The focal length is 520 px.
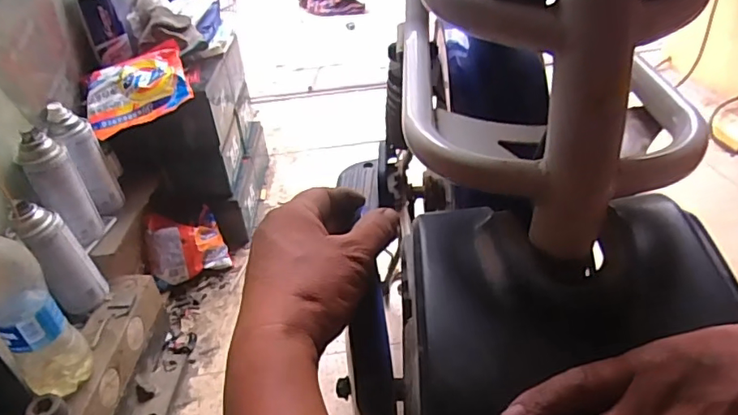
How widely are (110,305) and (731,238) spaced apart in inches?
39.30

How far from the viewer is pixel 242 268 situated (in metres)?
0.899

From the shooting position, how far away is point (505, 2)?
0.272 metres

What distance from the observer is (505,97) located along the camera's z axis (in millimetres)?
475

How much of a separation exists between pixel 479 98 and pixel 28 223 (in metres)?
0.531

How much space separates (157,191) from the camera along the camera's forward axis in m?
0.865

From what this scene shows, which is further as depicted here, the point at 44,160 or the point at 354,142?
the point at 354,142

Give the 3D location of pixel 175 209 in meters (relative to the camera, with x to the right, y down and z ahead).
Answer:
(-0.334, 0.004, 0.895)

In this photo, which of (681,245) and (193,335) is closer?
(681,245)

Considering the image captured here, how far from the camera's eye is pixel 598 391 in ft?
0.822

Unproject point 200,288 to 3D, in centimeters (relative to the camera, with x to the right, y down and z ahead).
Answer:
(-28.1, 13.5, 86.5)

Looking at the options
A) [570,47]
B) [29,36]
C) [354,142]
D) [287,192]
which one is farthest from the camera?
[354,142]

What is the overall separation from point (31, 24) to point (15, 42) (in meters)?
0.046

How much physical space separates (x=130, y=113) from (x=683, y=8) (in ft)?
2.313

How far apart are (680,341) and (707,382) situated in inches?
1.07

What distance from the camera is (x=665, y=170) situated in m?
0.295

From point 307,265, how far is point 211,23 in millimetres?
783

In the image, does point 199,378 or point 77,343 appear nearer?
point 77,343

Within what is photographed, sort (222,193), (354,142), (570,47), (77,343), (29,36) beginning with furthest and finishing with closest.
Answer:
1. (354,142)
2. (222,193)
3. (29,36)
4. (77,343)
5. (570,47)

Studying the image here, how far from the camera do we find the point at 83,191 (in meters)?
0.687

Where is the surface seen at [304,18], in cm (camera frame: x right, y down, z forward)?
(-32.2, -94.2, 259.5)

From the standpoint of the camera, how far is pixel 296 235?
313mm

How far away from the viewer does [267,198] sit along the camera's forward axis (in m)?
1.068
